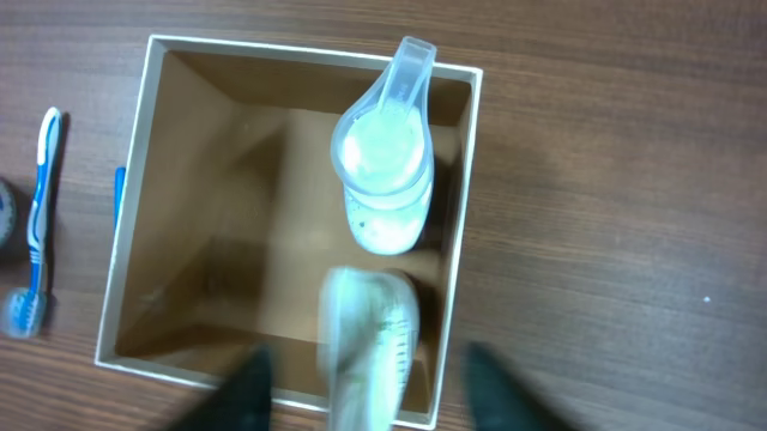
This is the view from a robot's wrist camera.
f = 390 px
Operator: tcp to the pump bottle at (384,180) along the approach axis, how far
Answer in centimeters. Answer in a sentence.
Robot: That'd be 6.3cm.
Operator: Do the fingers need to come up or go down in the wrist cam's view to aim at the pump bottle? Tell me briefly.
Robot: In the picture, up.
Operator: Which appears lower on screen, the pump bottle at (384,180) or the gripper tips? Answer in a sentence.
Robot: The gripper tips are lower in the photo.
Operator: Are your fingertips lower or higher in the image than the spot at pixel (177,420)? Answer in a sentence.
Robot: The fingertips are higher in the image.
